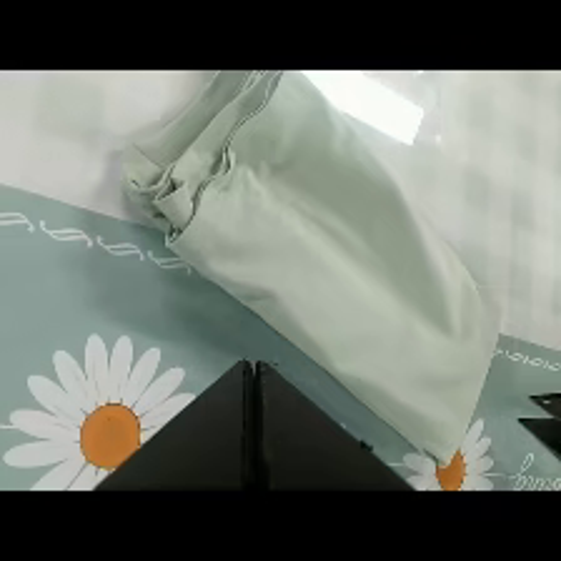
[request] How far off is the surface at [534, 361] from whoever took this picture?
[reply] About 0.617 meters.
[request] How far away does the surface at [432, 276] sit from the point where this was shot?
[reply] About 0.463 meters.
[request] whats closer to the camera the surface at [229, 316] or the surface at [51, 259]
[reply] The surface at [51, 259].
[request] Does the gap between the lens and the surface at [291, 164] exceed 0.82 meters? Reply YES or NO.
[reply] NO.
